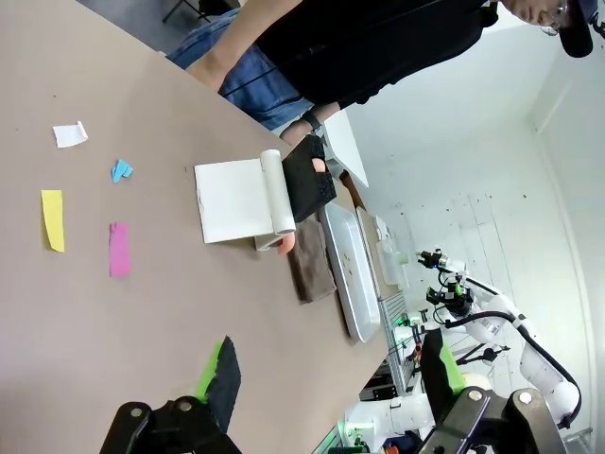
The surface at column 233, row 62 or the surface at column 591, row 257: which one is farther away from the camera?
the surface at column 591, row 257

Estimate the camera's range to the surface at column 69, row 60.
25.6 cm

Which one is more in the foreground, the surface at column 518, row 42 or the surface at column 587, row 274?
the surface at column 518, row 42

